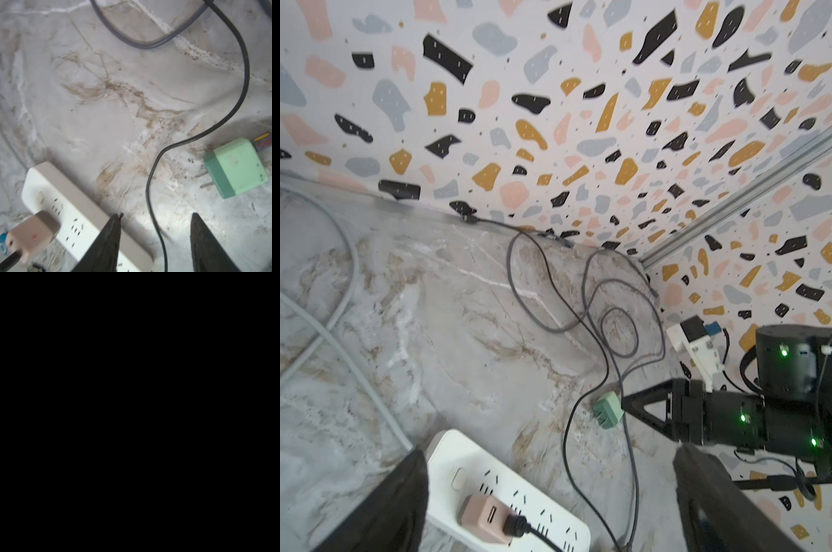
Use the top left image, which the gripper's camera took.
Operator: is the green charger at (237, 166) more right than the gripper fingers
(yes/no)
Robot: Yes.
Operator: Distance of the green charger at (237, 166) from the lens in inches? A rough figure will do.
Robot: 5 in.
